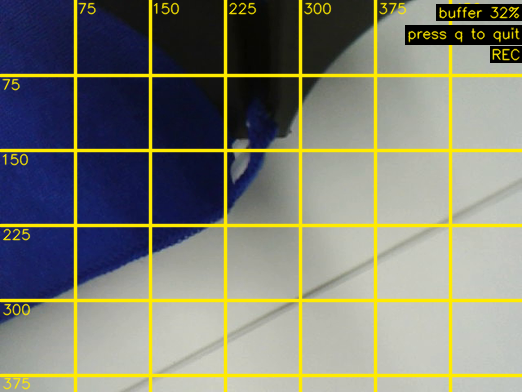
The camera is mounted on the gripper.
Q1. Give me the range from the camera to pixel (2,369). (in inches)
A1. 9

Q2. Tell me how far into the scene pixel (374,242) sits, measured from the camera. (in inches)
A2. 9

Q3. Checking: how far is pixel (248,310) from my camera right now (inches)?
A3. 9

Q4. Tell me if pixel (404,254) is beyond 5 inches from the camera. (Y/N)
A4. Y.

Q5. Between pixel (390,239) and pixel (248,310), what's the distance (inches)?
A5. 3

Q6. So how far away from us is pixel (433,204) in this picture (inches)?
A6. 9

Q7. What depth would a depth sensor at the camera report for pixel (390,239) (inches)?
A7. 9

